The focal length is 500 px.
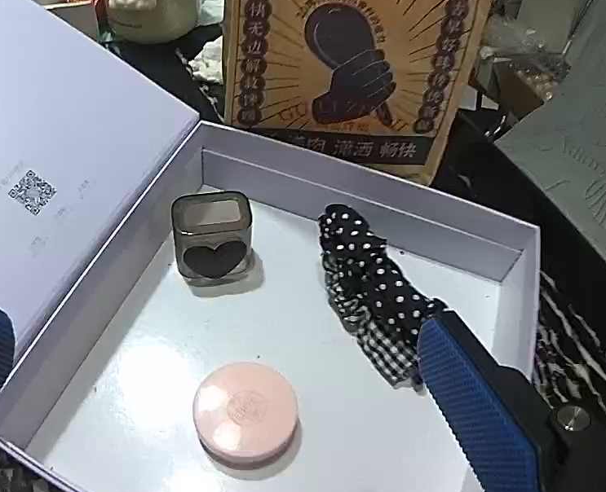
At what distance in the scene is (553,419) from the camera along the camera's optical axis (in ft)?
0.256

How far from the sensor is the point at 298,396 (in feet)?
0.855

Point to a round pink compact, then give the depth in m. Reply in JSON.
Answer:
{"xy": [247, 417], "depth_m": 0.228}

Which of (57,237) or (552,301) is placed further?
(552,301)

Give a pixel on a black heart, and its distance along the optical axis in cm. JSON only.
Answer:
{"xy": [215, 260], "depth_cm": 27.8}

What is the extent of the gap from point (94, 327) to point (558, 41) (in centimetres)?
171.6

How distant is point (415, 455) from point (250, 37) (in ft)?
0.801

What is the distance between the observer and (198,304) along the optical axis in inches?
11.24

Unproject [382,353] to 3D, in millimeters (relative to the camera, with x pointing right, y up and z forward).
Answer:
(45, -59, 269)

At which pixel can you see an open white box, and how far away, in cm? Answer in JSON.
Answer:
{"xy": [524, 269], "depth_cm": 27.8}

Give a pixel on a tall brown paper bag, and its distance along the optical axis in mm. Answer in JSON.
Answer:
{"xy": [365, 41], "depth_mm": 268}

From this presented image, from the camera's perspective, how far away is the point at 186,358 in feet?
0.867

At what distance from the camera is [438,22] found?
26.0cm

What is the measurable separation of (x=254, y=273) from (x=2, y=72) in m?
0.192

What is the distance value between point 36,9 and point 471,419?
32.1cm

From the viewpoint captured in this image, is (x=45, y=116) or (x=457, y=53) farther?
(x=457, y=53)

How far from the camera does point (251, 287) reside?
0.297 meters

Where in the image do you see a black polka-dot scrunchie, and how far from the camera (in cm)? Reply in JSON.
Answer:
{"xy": [369, 293], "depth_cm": 26.1}

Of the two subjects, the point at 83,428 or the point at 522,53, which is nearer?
the point at 83,428

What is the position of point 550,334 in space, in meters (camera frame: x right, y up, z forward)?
(0.166, -0.063, 0.302)

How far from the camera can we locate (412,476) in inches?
9.44

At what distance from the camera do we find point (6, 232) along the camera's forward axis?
0.207 metres
